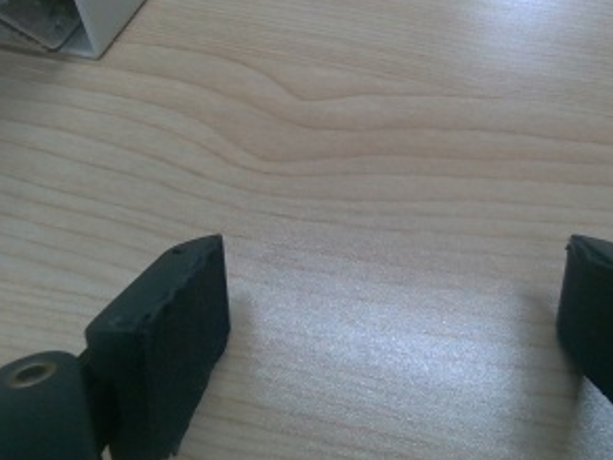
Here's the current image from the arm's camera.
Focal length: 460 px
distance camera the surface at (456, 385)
approx. 99 mm

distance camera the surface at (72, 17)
approx. 154 mm

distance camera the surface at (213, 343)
approx. 85 mm

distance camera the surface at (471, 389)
approx. 99 mm

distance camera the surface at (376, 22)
approx. 159 mm

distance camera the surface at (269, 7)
approx. 167 mm

